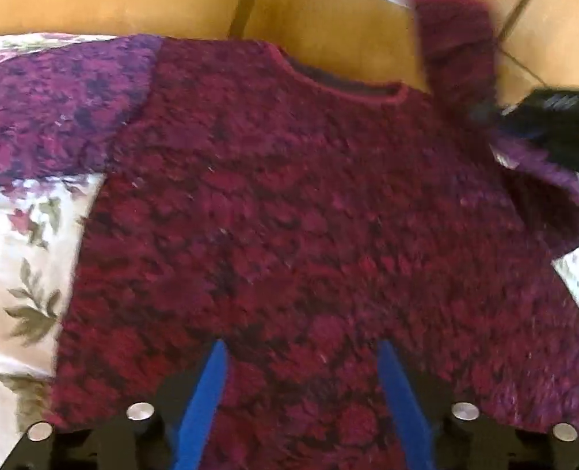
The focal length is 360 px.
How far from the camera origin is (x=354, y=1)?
0.403 metres

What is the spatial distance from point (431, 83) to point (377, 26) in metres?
0.227

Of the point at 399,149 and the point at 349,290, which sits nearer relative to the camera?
the point at 349,290

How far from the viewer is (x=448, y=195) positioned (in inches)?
10.92

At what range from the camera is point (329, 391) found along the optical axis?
0.463 ft

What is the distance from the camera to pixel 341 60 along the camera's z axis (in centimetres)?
47.7

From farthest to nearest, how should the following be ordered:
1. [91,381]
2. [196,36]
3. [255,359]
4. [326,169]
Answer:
[196,36] → [326,169] → [255,359] → [91,381]

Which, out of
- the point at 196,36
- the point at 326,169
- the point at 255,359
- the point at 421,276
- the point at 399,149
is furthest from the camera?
the point at 196,36

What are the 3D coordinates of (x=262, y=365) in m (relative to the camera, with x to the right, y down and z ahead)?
(-0.011, 0.054, 0.141)

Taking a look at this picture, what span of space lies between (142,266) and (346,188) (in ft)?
0.464

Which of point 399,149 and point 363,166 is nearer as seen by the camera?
point 363,166

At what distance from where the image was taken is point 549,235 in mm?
300

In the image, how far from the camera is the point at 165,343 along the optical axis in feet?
0.437

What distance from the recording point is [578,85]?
52.6 cm

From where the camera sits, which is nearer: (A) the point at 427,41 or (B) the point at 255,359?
(B) the point at 255,359

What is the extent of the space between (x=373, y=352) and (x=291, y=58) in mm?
299

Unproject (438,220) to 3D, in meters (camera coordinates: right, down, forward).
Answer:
(0.112, -0.012, 0.252)

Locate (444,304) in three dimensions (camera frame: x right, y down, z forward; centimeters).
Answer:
(9.3, 4.1, 19.7)

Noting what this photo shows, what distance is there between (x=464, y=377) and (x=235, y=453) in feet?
0.413

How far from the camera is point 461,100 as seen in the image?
0.267 meters

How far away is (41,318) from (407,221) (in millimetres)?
227

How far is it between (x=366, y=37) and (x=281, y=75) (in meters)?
0.234

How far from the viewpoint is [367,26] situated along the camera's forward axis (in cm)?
43.6
